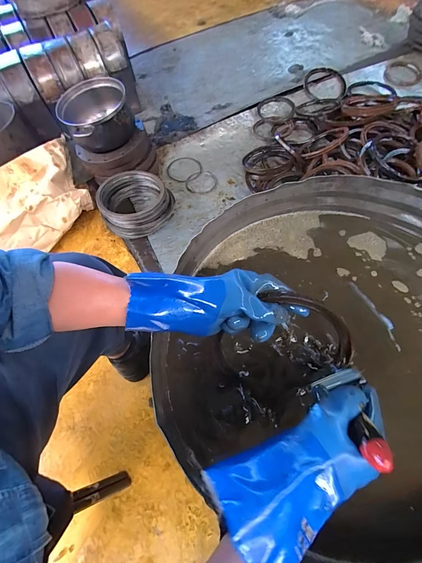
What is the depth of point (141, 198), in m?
0.905
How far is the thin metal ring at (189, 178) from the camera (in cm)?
110.3
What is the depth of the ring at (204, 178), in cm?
107.0
